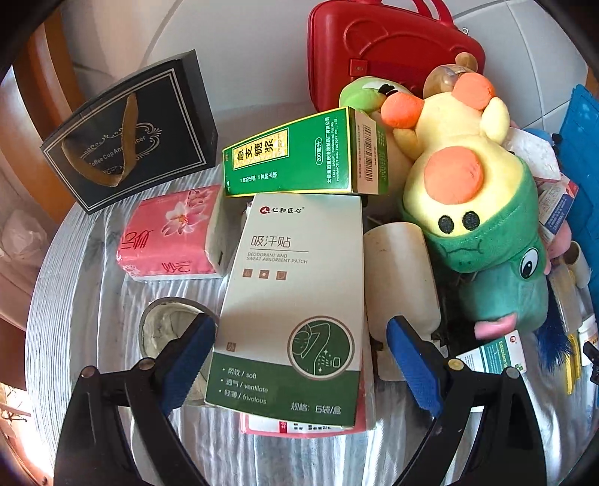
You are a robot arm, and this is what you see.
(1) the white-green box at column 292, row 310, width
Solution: About 3in
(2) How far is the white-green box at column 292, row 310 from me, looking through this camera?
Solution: About 5in
